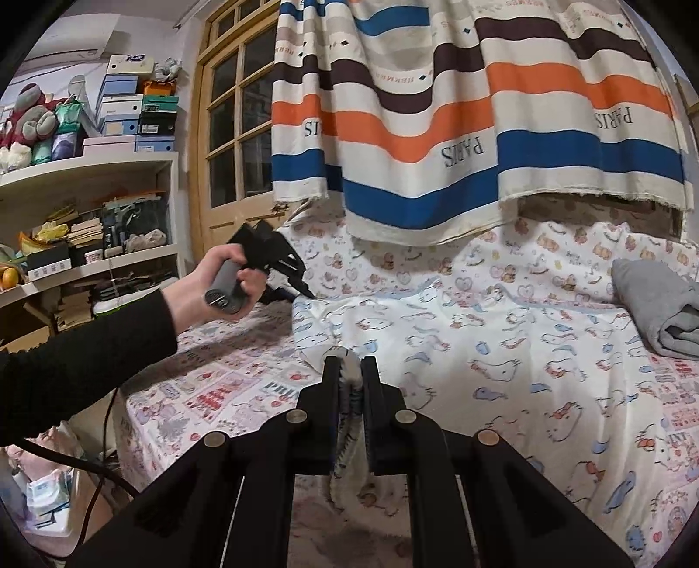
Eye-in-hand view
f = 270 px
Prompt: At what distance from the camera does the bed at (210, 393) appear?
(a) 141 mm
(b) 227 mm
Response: b

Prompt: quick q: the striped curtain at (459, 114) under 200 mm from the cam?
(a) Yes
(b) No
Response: b

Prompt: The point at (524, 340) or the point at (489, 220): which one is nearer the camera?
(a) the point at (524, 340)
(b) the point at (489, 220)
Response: a

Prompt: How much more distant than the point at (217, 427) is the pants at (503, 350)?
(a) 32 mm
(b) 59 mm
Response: b

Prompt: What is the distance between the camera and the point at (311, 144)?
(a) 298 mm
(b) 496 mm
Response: b

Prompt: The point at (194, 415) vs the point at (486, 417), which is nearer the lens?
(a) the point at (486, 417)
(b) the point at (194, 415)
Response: a

